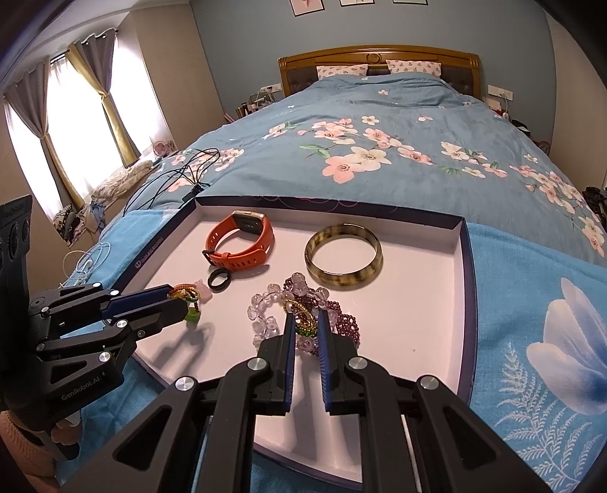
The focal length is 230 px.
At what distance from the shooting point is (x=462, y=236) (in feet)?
0.492

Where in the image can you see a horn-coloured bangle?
(343,258)

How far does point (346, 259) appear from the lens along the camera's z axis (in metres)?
0.185

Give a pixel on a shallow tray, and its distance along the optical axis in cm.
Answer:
[465,266], 13.4 cm

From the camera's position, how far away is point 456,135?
23.27 inches

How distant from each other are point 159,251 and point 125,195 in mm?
2046

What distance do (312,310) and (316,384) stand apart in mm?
49

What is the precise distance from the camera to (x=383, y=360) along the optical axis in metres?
0.127

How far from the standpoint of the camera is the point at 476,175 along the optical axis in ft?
1.260

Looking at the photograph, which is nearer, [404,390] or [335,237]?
[404,390]

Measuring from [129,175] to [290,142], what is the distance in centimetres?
198.5

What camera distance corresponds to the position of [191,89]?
1.804m

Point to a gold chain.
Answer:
(304, 319)

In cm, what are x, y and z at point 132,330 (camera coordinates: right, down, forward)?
(-10.2, 4.0, 10.7)

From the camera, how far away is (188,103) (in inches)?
73.09

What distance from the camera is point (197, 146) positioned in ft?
3.204

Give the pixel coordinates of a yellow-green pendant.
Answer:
[186,298]

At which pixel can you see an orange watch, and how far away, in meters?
(239, 243), 0.230 meters

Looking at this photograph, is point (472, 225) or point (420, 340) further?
point (472, 225)

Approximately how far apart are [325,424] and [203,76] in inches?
121.37

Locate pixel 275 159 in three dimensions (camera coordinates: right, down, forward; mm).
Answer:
(-63, -226, 473)

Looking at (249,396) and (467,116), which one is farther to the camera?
(467,116)

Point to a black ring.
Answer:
[220,280]
